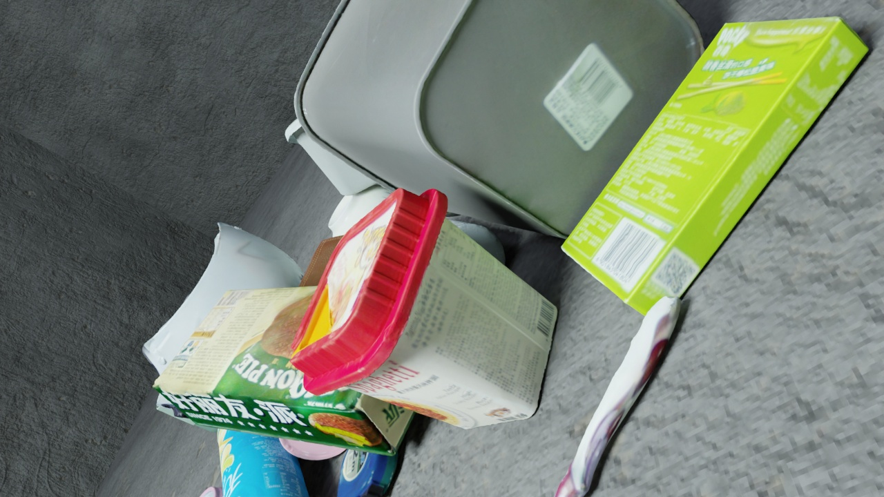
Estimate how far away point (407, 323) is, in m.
0.319
